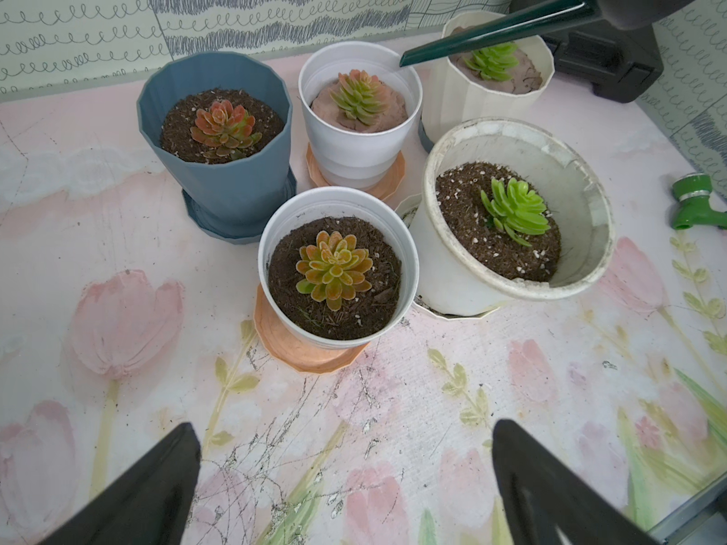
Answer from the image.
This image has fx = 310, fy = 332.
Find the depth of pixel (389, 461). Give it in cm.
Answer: 30.9
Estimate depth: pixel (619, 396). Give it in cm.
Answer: 37.4
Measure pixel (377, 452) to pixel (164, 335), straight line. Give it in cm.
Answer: 24.7
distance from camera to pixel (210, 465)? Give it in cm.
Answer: 28.1
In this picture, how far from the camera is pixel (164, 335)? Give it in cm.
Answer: 31.2
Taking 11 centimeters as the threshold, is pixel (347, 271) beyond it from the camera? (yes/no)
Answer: Yes.
